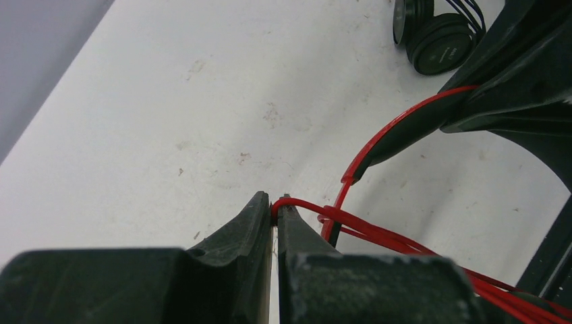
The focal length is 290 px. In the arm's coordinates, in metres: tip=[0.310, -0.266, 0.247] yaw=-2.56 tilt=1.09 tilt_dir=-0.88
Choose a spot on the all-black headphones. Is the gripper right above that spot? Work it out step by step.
All-black headphones: pixel (440, 38)
Spot straight below the gripper: (316, 214)
Error right in the image ≈ 0.143 m
Error up in the image ≈ 0.186 m
Image right, in the arm's axes = (cos(yaw), sin(yaw)) = (cos(-2.56), sin(-2.56)) = (-0.836, -0.549)
Image up, in the arm's axes = (-sin(yaw), cos(yaw)) = (0.549, -0.836)
Move = error right × image right + error up × image up = 0.143 × (-0.836, -0.549) + 0.186 × (0.549, -0.836) = (-0.017, -0.234) m
Goal = tip + move = (0.310, -0.266) + (-0.017, -0.234) = (0.293, -0.500) m
Distance to move = √((-0.017)² + (-0.234)²) = 0.235 m
Lined up (within 0.02 m)? 0.235 ≥ 0.02, so no
